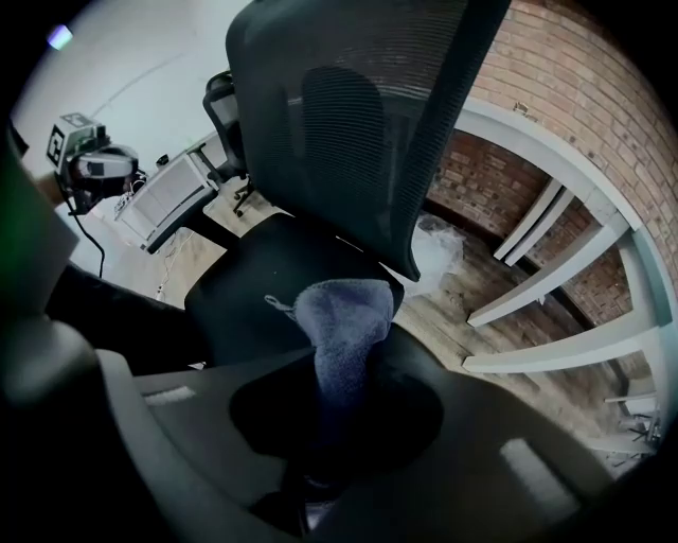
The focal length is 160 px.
### Given the seat at pixel 265,275 and pixel 435,194, return the one farther from the camera.
Pixel 435,194, it's more distant.

### Given pixel 380,248 and pixel 329,173, return the one farther from the camera.
Pixel 380,248, it's more distant.

### Given pixel 430,143 and pixel 272,261, return the one farther from the camera.
Pixel 272,261, it's more distant.

### Given pixel 266,295 and pixel 447,265, return the one farther from the camera.
Pixel 447,265, it's more distant.

### How far are the seat at pixel 265,275 and pixel 266,295 from each other?
It's about 5.6cm.

